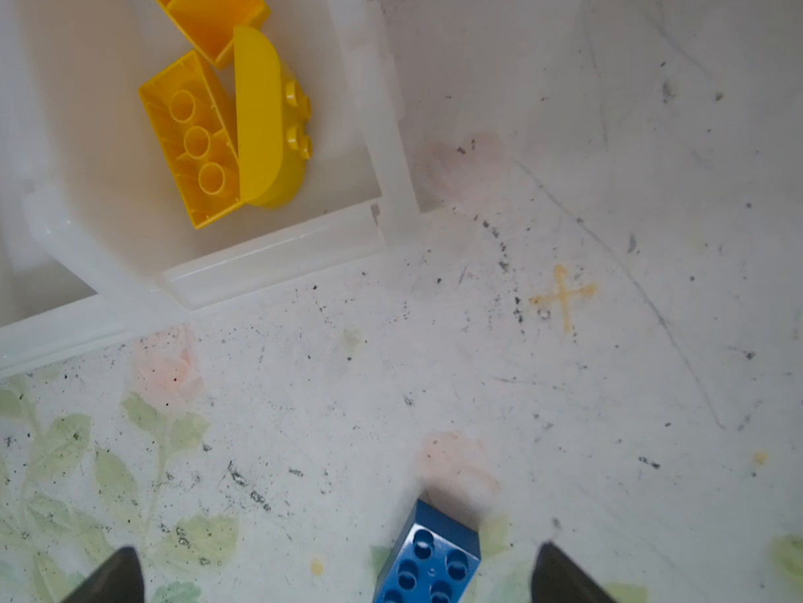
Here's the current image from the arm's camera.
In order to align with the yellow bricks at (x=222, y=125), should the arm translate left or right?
left

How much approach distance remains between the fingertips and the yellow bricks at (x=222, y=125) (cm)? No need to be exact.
15 centimetres

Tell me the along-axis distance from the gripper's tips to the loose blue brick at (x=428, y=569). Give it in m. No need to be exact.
0.07 metres

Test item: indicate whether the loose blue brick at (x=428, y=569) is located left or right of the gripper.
right

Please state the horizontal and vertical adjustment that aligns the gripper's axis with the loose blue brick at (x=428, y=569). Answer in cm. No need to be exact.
right 4 centimetres; down 10 centimetres

